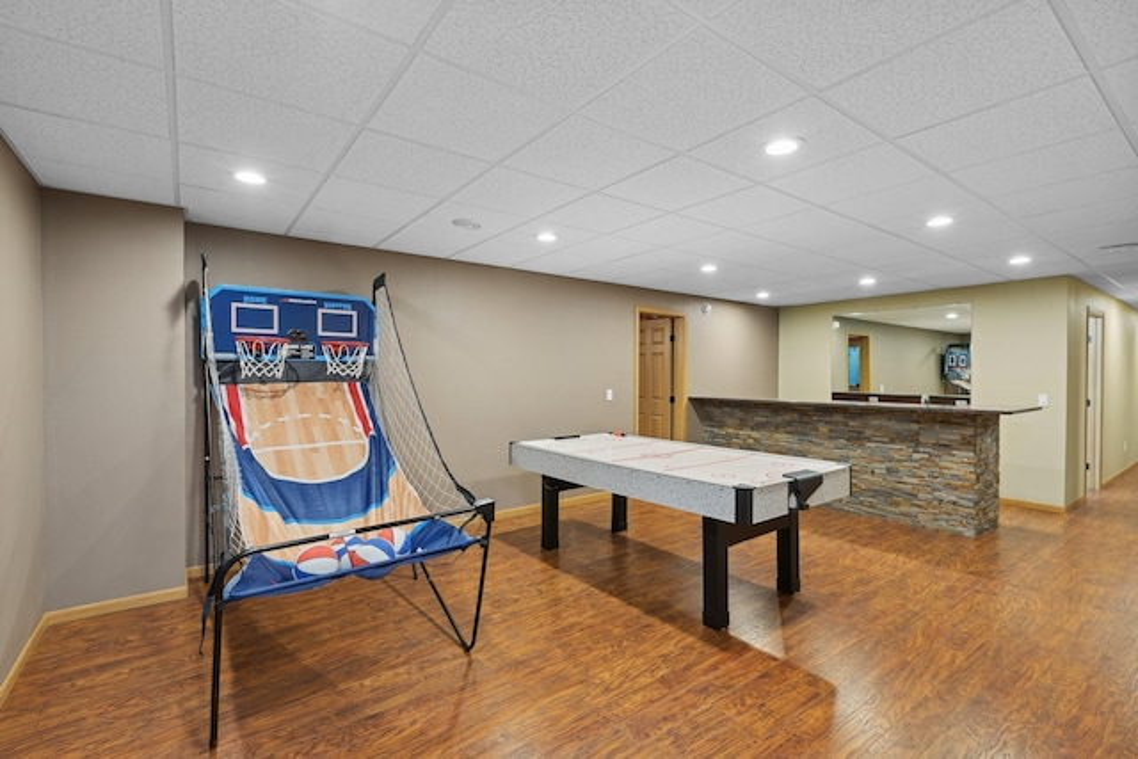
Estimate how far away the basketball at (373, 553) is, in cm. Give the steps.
Edge pixels: (347, 556), (394, 548)
True size ≈ 22.7 cm
Apparent size = √((394 − 347)² + (556 − 548)²) = 48 px
Focal length ≈ 560 px
Depth = focal length × true size / apparent size = 560 × 22.7 / 48 = 264.8 cm
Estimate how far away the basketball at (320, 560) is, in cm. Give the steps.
Edge pixels: (296, 561), (338, 561)
True size ≈ 19.6 cm
Apparent size = 338 − 296 = 42 px
Depth = focal length × true size / apparent size = 560 × 19.6 / 42 = 261.3 cm
